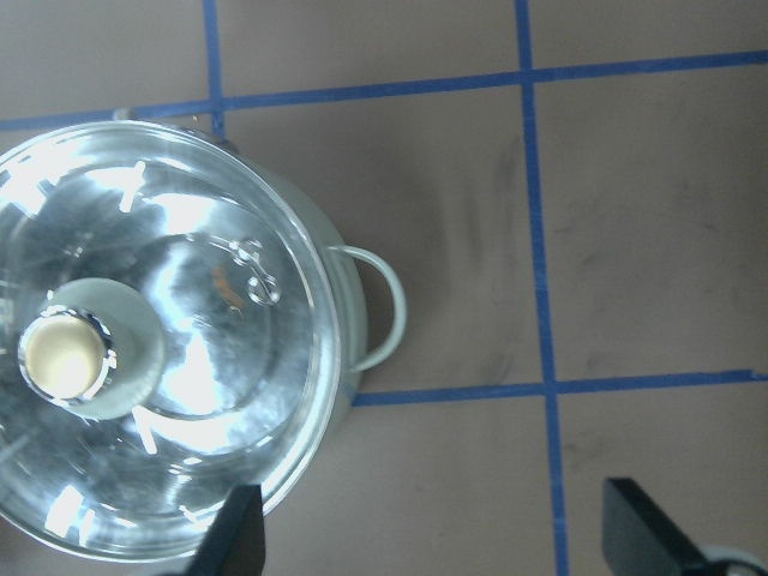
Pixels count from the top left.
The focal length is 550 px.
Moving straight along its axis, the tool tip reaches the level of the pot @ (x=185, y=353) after 228 mm.
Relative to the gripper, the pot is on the left.
